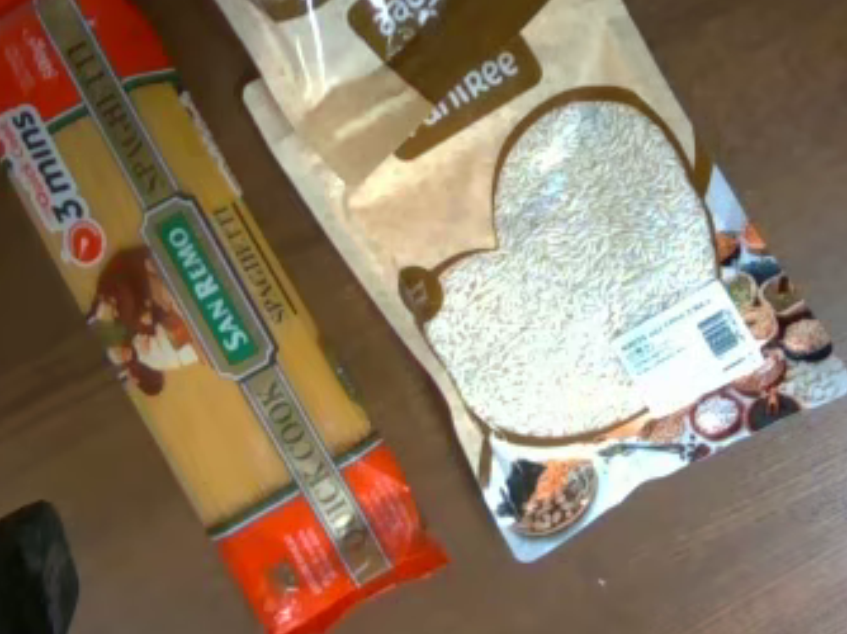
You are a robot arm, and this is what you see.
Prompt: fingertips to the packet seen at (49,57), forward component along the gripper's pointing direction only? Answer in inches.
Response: 10.6 inches in the pointing direction.

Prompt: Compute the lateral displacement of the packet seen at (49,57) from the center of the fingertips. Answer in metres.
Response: 0.181 metres left.

